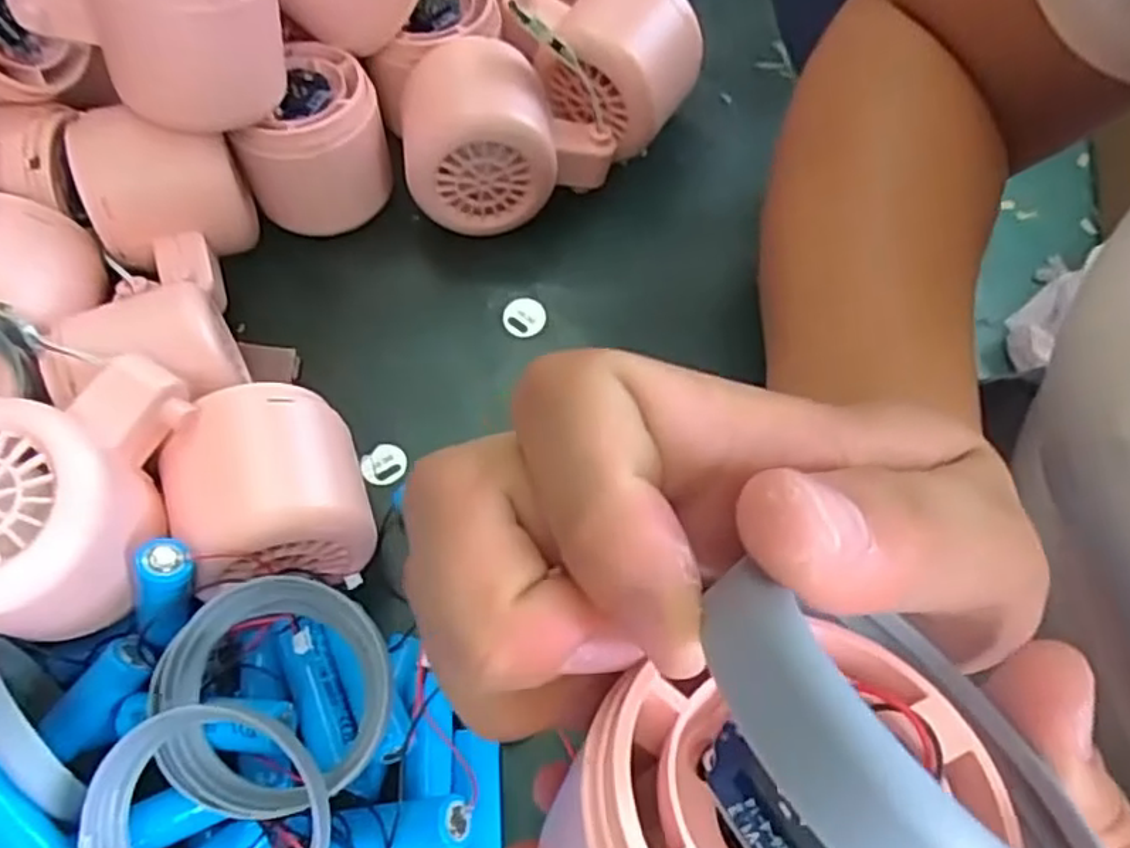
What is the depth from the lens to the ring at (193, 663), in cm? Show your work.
Edge pixels: (268, 576), (267, 820)
Physical size parallel to the image plane ≈ 6.4 cm
Size in pixels = √((268 − 267)² + (820 − 576)²) = 244 px
Focal length ≈ 810 px
Distance = focal length × physical size / size in pixels = 810 × 6.4 / 244 = 21.2 cm
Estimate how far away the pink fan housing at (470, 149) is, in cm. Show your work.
Edge pixels: (478, 36), (478, 237)
Physical size parallel to the image plane ≈ 7.9 cm
Size in pixels = 237 − 36 = 201 px
Distance = focal length × physical size / size in pixels = 810 × 7.9 / 201 = 31.8 cm
